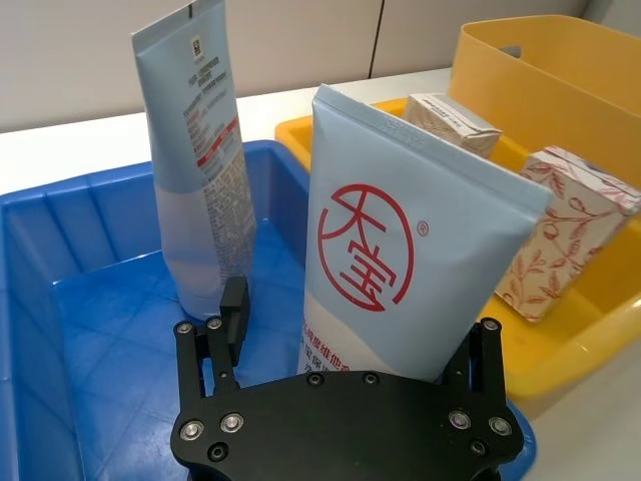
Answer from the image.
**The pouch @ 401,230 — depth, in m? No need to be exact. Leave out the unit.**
0.10

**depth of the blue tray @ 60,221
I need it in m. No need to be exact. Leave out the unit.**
0.24

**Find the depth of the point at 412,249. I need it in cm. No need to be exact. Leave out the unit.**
10

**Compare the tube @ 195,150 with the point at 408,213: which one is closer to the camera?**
point at 408,213

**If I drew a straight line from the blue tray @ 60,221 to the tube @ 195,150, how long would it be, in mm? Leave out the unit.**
134

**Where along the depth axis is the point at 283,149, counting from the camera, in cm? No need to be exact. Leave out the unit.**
27

